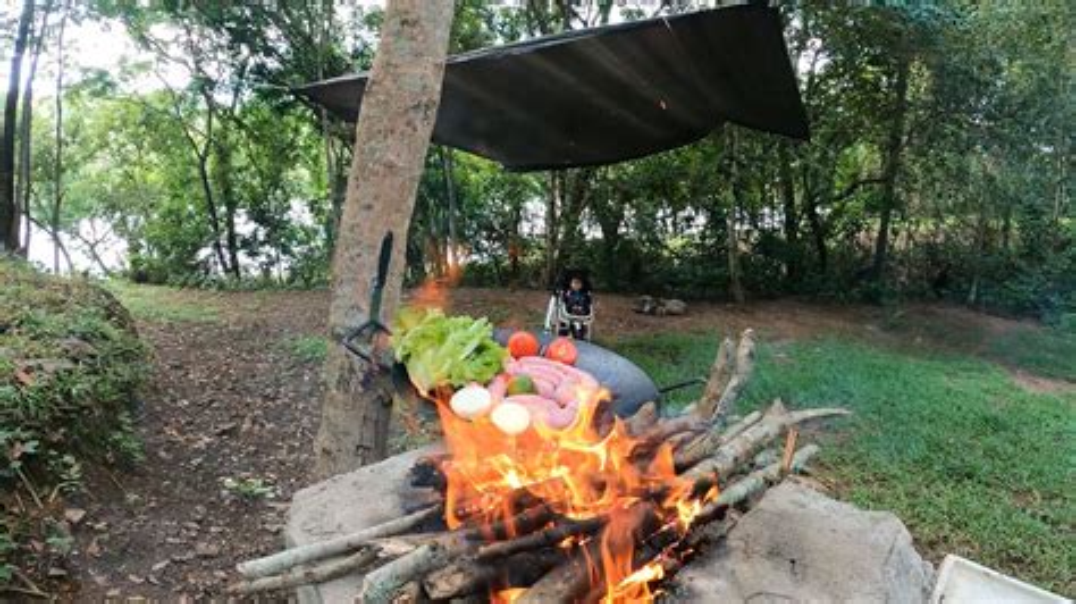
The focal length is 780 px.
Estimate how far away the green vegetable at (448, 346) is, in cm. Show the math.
Edge pixels: (393, 351), (506, 351)
True span: about 33.7 cm
Span in pixels = 506 - 393 = 113 px
Depth = focal length * true span / span in pixels = 780 * 33.7 / 113 = 232.6 cm
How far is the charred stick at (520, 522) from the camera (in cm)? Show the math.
Edge pixels: (481, 538), (553, 511)
True span: about 18.2 cm
Span in pixels = sqrt((553 - 481)^2 + (538 - 511)^2) = 77 px
Depth = focal length * true span / span in pixels = 780 * 18.2 / 77 = 184.4 cm
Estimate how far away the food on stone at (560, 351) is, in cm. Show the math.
Edge pixels: (544, 352), (577, 352)
True span: about 11.1 cm
Span in pixels = 577 - 544 = 33 px
Depth = focal length * true span / span in pixels = 780 * 11.1 / 33 = 262.4 cm
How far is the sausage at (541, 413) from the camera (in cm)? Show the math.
Edge pixels: (504, 400), (576, 413)
True span: about 20.6 cm
Span in pixels = sqrt((576 - 504)^2 + (413 - 400)^2) = 73 px
Depth = focal length * true span / span in pixels = 780 * 20.6 / 73 = 220.1 cm
